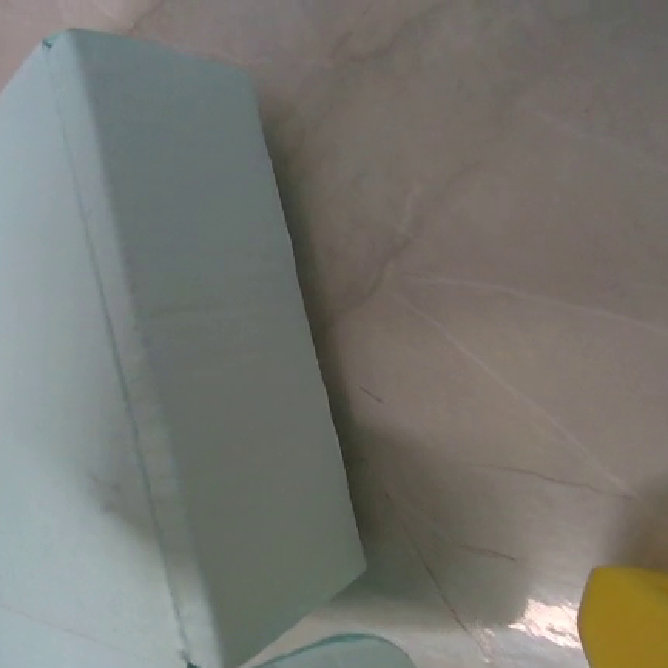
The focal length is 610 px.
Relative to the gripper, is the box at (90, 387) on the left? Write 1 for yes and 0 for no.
1
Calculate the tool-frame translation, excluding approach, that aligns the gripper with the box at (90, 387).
left: 0.031 m, then up: 0.025 m
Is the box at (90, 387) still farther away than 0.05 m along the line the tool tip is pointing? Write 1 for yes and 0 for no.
0
